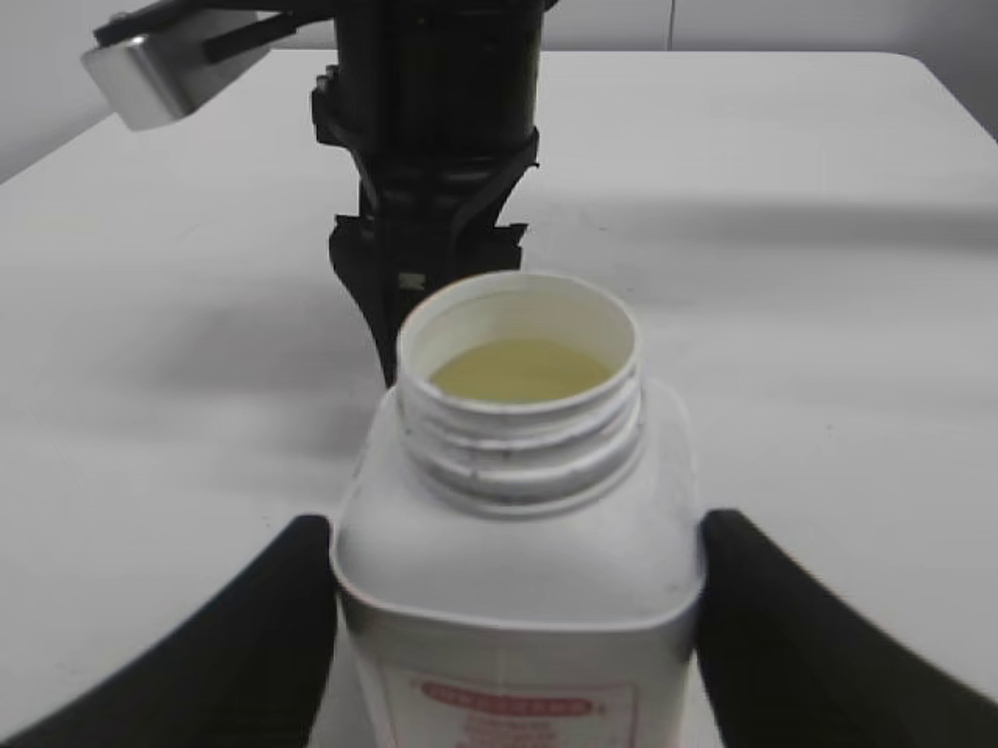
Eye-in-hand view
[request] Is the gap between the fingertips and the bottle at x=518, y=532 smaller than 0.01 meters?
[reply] nope
